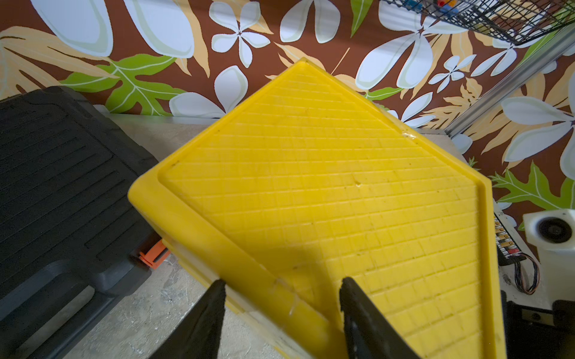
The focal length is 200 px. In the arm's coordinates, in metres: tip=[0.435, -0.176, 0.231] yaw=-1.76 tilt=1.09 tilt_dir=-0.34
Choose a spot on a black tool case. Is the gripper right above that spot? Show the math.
Black tool case: pixel (75, 233)
Where the gripper would land: (285, 290)
Error right in the image ≈ -0.181 m
Error up in the image ≈ 0.059 m
Image right, in the arm's axes = (cos(yaw), sin(yaw)) = (cos(-1.76), sin(-1.76)) = (-0.188, -0.982)
Image up, in the arm's axes = (-sin(yaw), cos(yaw)) = (0.982, -0.188)
Move = error right · image right + error up · image up = -0.181 · (-0.188, -0.982) + 0.059 · (0.982, -0.188) = (0.092, 0.167) m
Goal = tip + move = (0.435, -0.176) + (0.092, 0.167) = (0.527, -0.009) m
Length of the move = √(0.092² + 0.167²) = 0.191 m
Lined up (within 0.02 m)? 0.191 ≥ 0.02, so no
